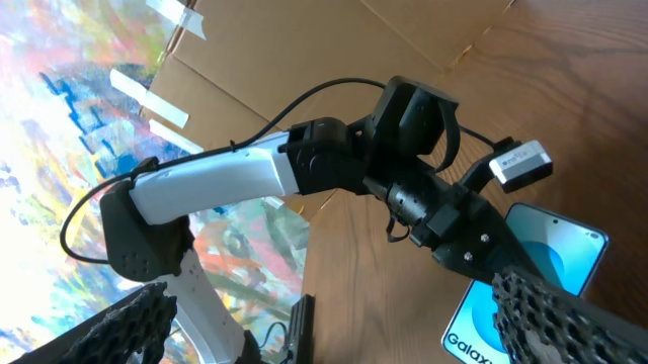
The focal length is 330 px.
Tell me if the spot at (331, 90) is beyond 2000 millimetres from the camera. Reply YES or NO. NO.
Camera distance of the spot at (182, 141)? About 972 millimetres.
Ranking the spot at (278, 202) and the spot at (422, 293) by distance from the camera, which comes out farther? The spot at (278, 202) is farther.
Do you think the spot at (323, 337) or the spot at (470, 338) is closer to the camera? The spot at (470, 338), by the look of it.
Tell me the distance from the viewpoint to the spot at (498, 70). Its depth is about 626 millimetres.
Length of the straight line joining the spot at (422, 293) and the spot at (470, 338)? Around 190 millimetres, point to point.
